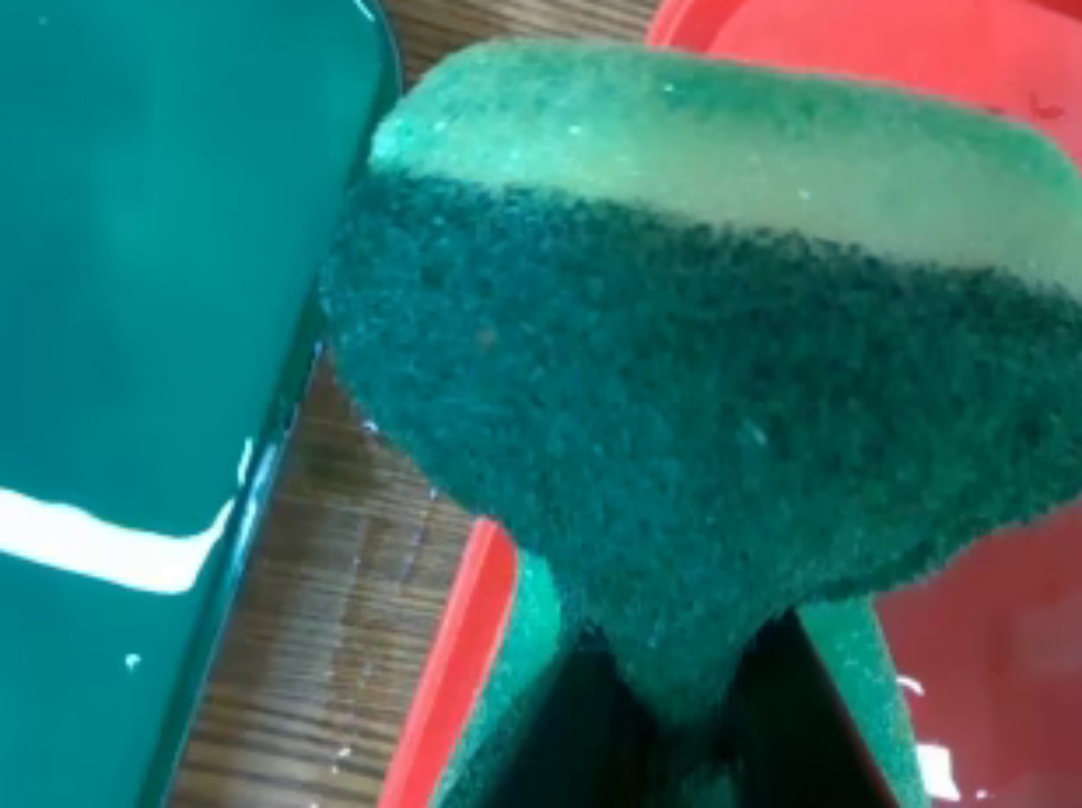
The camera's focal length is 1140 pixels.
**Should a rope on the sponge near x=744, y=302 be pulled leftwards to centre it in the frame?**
yes

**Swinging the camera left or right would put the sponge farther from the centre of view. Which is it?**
left

